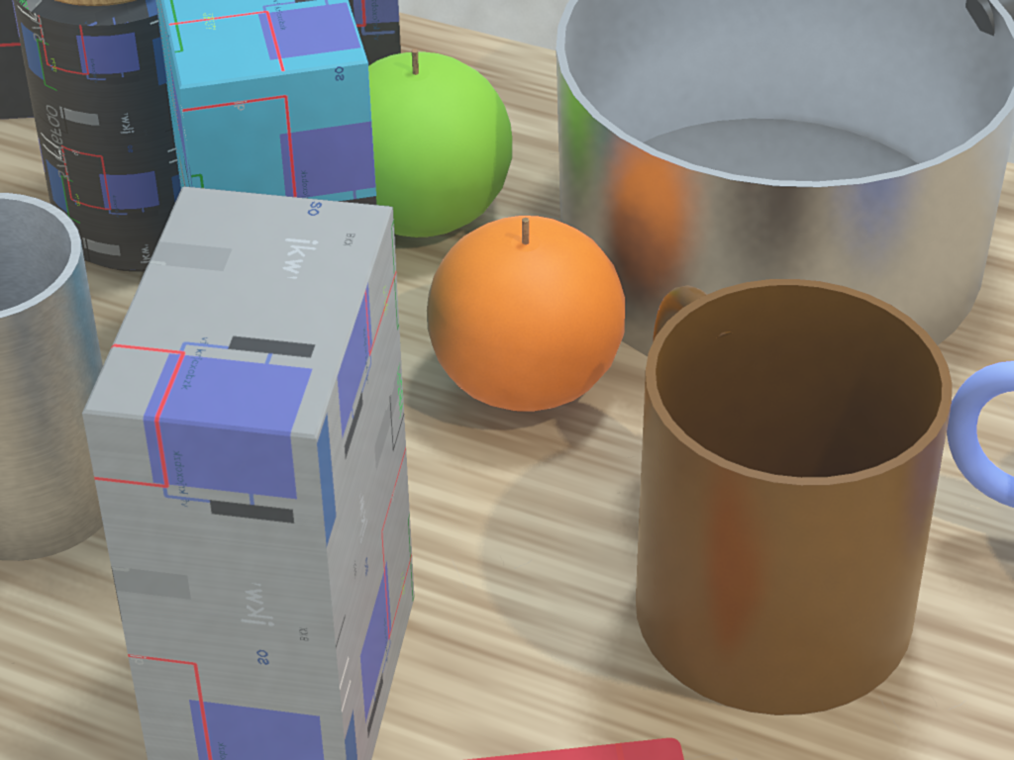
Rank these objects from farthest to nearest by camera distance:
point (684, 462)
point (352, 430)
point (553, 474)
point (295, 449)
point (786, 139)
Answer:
point (786, 139)
point (553, 474)
point (684, 462)
point (352, 430)
point (295, 449)

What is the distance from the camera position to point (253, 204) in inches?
25.17

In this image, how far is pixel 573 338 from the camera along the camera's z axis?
2.550 ft

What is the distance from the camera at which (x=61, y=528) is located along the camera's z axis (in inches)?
30.00

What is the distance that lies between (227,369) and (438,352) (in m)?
0.216

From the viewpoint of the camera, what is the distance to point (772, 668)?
699 millimetres

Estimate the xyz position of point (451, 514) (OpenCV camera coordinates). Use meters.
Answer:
(-0.019, 0.046, 0.780)

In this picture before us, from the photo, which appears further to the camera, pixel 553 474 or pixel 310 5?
pixel 553 474

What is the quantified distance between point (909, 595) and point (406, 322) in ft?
0.786

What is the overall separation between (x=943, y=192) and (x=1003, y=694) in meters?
0.176

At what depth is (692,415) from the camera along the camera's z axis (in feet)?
2.404

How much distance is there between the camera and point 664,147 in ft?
3.041

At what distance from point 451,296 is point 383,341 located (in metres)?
0.139

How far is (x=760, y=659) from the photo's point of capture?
697 mm

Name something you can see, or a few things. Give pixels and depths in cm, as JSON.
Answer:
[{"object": "pot", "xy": [789, 126], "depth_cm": 93.7}]

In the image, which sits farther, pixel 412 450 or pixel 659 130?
pixel 659 130

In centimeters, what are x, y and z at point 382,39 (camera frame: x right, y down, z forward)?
(-5.2, -14.2, 94.1)

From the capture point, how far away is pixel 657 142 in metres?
0.929
